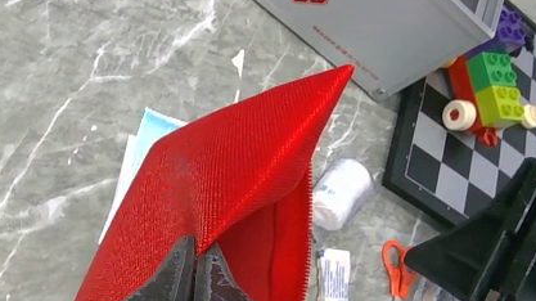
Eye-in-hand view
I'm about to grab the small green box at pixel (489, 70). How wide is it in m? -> Around 0.037 metres
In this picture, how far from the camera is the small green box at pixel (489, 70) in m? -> Around 0.439 metres
